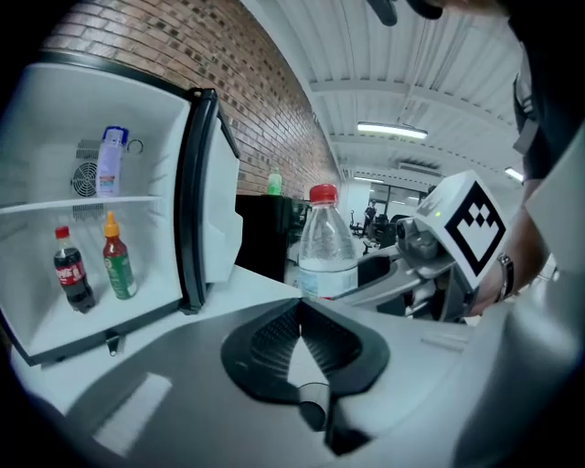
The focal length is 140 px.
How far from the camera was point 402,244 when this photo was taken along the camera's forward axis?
0.131 m

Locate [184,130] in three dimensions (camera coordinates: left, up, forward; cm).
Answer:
(21.1, 19.3, 18.3)

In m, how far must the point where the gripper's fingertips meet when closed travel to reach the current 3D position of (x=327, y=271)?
0.030

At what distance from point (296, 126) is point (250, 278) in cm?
159.5

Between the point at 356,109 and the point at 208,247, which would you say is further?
the point at 356,109

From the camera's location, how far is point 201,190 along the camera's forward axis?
22.1 cm

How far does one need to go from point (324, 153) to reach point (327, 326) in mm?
2966

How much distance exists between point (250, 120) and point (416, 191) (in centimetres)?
592.8

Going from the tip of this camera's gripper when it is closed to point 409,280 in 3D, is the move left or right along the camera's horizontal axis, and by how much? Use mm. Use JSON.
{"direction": "right", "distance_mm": 80}

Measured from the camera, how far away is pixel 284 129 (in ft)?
3.729

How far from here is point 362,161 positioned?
4054mm

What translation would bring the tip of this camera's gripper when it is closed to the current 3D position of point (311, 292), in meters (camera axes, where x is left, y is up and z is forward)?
(-0.008, -0.008, 0.020)

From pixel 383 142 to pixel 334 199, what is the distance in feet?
12.193

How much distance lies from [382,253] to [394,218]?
1553 millimetres

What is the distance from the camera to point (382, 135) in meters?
2.448

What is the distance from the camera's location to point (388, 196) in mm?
4504

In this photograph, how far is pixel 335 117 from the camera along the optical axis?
225.3 cm

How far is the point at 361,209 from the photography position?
16.062 feet

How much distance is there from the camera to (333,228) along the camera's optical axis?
0.127 m

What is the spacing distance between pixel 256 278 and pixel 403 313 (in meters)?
0.459

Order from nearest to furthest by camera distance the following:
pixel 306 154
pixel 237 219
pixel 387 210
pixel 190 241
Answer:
1. pixel 190 241
2. pixel 237 219
3. pixel 306 154
4. pixel 387 210

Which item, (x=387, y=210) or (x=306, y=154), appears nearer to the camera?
(x=306, y=154)

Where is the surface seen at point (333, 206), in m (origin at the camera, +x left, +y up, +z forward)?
(-0.039, 0.027, 0.140)

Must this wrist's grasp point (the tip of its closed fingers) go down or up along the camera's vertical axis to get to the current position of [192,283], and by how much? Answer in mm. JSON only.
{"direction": "down", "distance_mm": 54}

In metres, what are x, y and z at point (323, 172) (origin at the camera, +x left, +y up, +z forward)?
(-0.574, 1.248, 2.727)

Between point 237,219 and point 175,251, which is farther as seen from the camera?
point 237,219

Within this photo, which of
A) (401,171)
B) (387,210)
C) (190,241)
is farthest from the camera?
(387,210)
